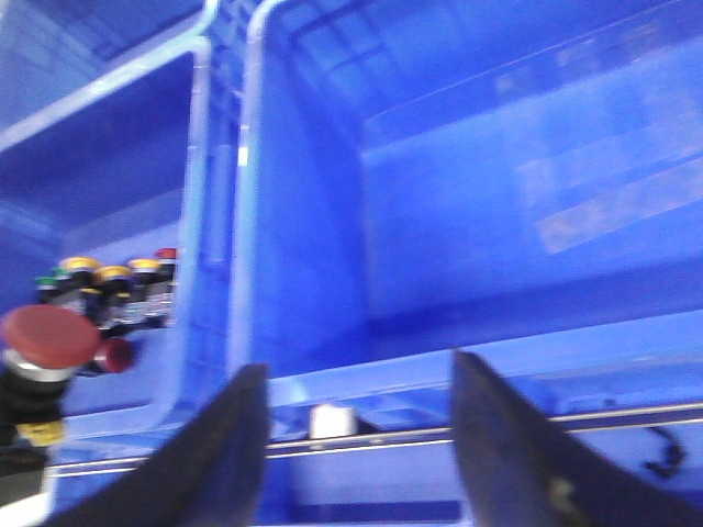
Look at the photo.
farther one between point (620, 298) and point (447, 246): point (447, 246)
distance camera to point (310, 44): 46.8 centimetres
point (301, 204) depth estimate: 41.3 centimetres
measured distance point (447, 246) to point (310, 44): 21.0 centimetres
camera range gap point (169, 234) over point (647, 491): 58.5 centimetres
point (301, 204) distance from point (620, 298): 23.9 centimetres
